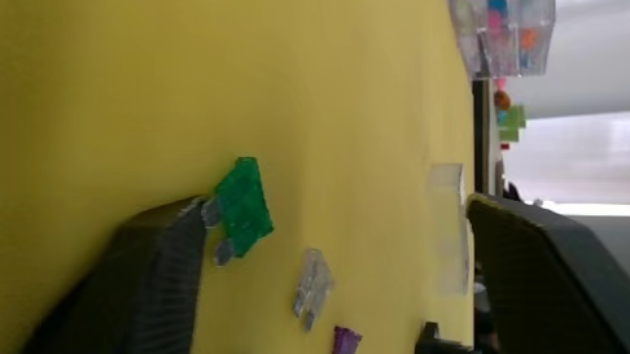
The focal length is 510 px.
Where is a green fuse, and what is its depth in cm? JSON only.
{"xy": [236, 205], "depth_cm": 10.7}
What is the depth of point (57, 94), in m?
0.071
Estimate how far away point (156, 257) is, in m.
0.072
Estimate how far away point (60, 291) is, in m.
0.069
